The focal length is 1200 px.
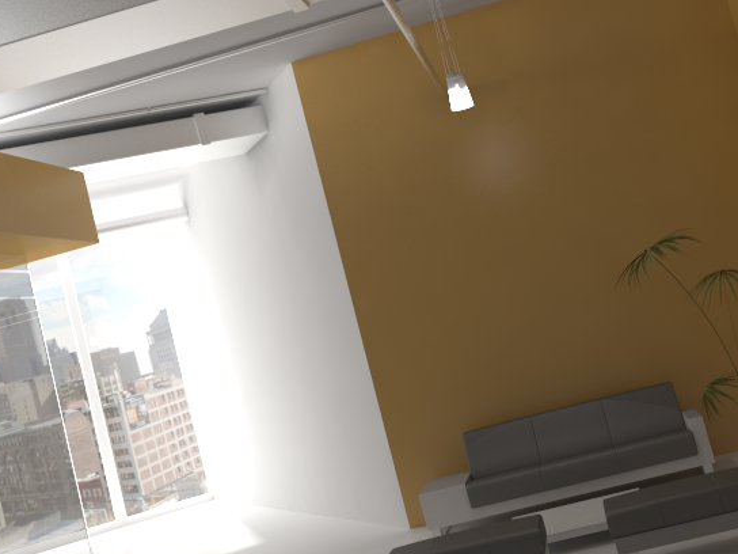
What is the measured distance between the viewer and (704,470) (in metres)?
9.81

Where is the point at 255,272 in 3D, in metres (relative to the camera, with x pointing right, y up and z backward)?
(-1.32, 0.06, -14.03)

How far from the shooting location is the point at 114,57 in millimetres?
8061

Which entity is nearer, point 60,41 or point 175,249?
point 60,41

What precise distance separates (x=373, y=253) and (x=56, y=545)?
12.3ft

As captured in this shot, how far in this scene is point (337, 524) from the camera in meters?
12.7

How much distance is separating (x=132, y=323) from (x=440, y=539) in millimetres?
11613

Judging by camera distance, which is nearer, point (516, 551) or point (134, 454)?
point (516, 551)

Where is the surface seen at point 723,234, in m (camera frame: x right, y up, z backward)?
(3.18, 0.39, -10.78)

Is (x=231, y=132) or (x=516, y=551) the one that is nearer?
(x=516, y=551)

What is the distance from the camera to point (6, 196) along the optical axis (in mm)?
9665

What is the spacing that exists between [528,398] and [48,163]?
16.8 feet

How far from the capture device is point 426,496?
1013 cm

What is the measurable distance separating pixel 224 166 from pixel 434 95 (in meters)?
3.89

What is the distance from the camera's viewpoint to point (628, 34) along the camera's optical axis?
10921 mm

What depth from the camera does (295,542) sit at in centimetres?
1224

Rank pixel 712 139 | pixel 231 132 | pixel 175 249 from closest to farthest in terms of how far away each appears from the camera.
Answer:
1. pixel 712 139
2. pixel 231 132
3. pixel 175 249

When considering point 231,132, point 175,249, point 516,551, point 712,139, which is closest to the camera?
point 516,551

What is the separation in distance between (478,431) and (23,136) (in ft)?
17.0

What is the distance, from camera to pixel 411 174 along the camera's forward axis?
11.2m

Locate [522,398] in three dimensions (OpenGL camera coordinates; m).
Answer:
(1.40, -1.10, -11.05)

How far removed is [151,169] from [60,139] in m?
1.10

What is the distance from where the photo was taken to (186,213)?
1643 cm
